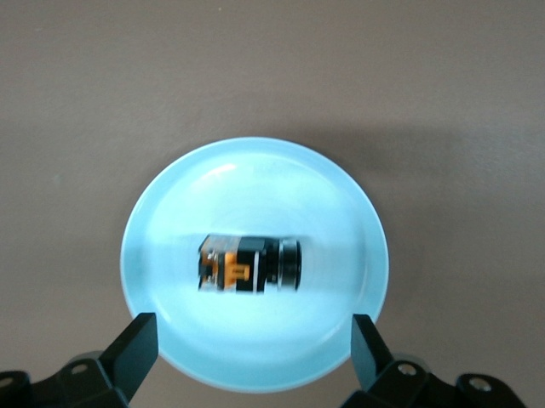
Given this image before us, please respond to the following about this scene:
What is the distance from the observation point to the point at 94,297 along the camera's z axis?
254mm

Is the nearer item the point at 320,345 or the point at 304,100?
the point at 304,100

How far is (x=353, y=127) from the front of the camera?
230 millimetres

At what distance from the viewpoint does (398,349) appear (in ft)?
0.852

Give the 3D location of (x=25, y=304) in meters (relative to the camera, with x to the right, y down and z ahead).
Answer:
(-0.196, 0.076, 0.256)

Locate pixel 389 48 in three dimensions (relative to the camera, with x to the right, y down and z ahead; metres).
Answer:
(0.077, -0.108, 0.220)

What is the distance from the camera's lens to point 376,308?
0.765 ft

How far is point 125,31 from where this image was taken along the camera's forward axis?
0.723 feet

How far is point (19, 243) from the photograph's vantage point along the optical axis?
247 mm

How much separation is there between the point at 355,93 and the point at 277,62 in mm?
58

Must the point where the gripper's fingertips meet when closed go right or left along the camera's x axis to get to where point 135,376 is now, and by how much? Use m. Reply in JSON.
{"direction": "left", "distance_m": 0.044}

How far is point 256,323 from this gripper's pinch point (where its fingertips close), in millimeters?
90

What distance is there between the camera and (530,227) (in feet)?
0.790

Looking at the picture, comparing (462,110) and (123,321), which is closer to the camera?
(462,110)

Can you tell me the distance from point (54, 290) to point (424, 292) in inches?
11.21

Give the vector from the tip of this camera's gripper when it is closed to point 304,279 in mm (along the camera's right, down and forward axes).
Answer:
(32, -9, 78)

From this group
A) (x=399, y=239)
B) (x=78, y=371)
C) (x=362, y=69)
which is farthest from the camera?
(x=399, y=239)

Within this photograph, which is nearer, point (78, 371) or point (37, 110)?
point (78, 371)

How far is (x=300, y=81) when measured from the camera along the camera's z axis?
0.737 ft

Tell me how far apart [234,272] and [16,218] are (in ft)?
0.568

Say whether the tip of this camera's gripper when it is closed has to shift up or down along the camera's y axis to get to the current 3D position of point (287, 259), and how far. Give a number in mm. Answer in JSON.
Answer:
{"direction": "up", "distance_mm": 28}

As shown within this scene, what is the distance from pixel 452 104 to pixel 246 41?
0.485 feet

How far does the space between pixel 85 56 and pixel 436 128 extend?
24.7 cm

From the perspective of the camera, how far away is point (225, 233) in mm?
238

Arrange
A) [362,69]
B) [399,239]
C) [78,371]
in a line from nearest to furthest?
[78,371], [362,69], [399,239]

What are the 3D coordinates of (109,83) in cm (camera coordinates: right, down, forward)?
(-11.5, -8.6, 22.6)

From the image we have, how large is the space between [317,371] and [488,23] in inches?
10.58
